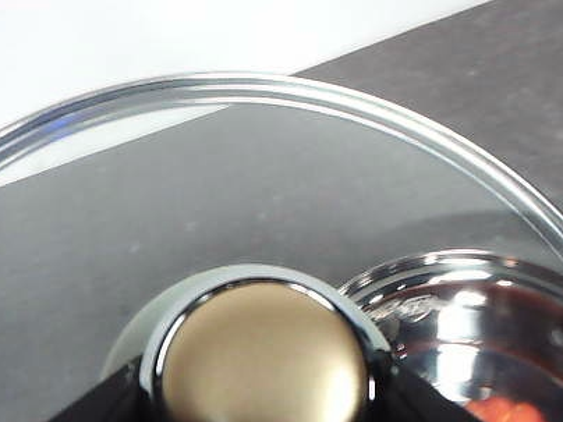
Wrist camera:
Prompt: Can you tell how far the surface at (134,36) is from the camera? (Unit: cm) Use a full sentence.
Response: The surface at (134,36) sits 75.0 cm from the camera.

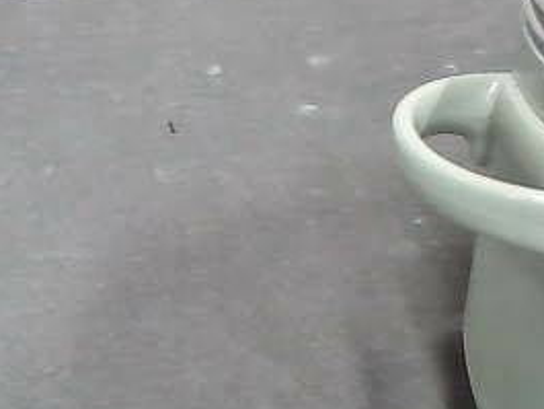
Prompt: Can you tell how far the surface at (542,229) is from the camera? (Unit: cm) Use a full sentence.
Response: The surface at (542,229) sits 18.4 cm from the camera.

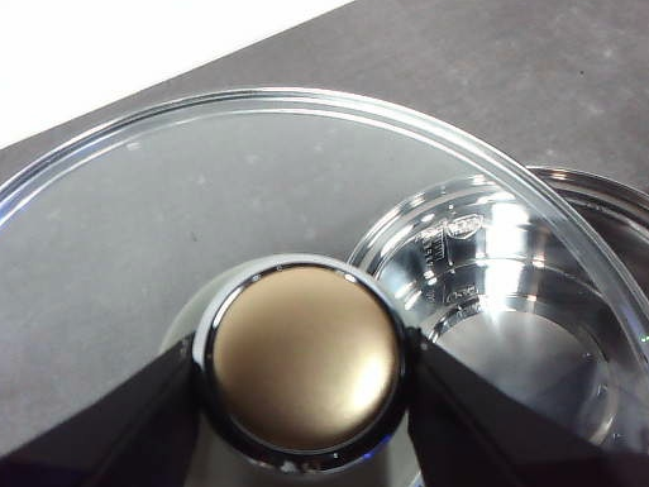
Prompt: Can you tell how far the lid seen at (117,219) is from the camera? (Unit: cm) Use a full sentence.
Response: The lid seen at (117,219) sits 65.9 cm from the camera.

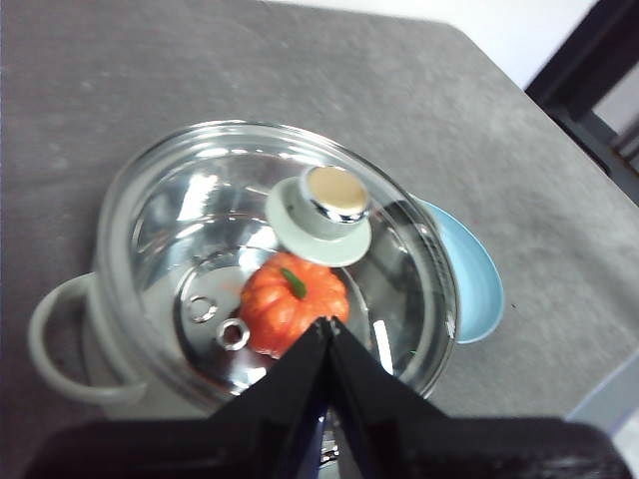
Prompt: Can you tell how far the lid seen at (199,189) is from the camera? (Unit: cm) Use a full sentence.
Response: The lid seen at (199,189) sits 34.2 cm from the camera.

